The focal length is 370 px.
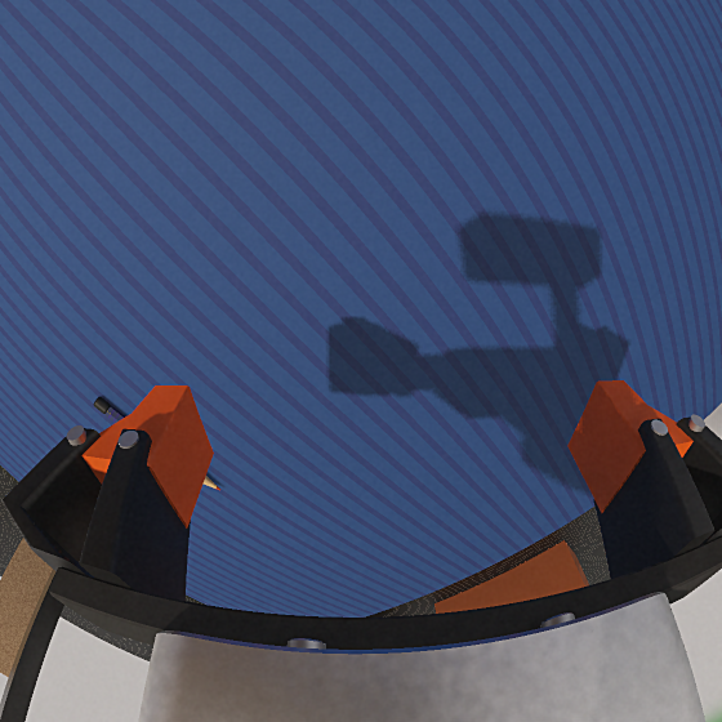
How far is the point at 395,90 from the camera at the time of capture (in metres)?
0.128

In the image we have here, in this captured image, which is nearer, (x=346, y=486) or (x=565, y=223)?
(x=565, y=223)

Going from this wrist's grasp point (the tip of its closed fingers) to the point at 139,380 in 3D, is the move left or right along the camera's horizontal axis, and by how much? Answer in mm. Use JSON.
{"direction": "left", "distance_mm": 138}

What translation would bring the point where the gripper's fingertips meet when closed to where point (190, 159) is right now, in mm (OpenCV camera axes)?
(-85, -105, 49)

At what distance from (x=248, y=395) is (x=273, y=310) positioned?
53mm

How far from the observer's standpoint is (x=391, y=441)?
8.56 inches

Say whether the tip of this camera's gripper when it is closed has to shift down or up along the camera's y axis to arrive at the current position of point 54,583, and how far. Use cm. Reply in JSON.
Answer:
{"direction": "down", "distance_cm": 2.2}

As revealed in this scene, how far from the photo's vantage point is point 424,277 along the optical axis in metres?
0.170

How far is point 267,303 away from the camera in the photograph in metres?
0.173

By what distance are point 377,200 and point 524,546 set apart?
1.027 ft

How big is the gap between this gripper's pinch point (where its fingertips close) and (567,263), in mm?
142

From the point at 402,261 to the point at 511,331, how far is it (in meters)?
0.070

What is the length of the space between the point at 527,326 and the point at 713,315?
170 millimetres

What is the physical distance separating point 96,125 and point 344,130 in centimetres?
12.2

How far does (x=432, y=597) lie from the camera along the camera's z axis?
176.7cm

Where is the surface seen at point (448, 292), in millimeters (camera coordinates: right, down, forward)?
(42, -33, 174)

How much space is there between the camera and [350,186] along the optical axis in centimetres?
14.8

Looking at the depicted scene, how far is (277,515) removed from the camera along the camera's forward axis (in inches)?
9.78

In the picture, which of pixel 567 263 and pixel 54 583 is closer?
pixel 54 583

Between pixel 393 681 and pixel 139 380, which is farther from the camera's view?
pixel 139 380

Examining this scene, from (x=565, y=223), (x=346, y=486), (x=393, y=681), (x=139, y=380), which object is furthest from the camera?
(x=346, y=486)

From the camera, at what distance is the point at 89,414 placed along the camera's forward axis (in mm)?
201

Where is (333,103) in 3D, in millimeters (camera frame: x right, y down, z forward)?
(-12, -107, 130)

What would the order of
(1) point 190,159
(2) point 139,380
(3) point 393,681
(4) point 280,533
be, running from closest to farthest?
(3) point 393,681
(1) point 190,159
(2) point 139,380
(4) point 280,533

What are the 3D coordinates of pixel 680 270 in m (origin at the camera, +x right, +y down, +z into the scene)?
(0.200, -0.057, 0.169)

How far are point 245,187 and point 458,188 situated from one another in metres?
0.094

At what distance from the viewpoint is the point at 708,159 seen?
0.132m
